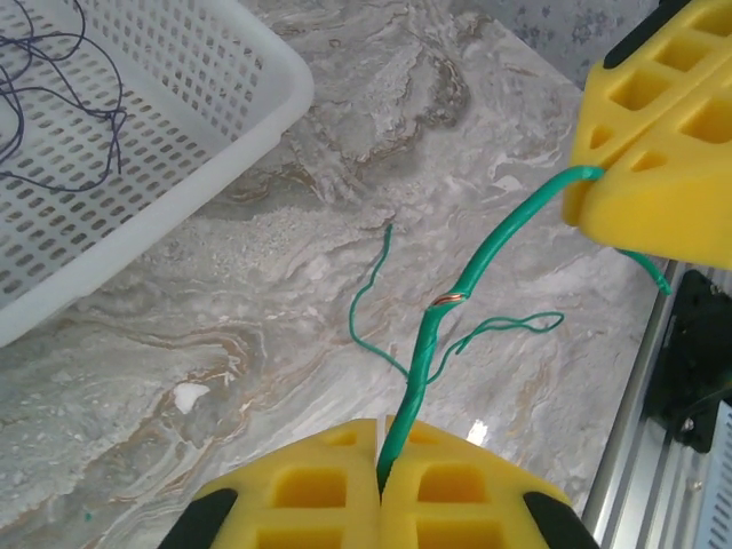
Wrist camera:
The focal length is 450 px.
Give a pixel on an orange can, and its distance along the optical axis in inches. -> The camera can't see the orange can from here.
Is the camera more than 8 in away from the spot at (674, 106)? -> nope
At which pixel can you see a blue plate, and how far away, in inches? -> I can't tell, because I don't see any blue plate.
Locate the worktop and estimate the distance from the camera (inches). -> (287, 287), 13.6 in
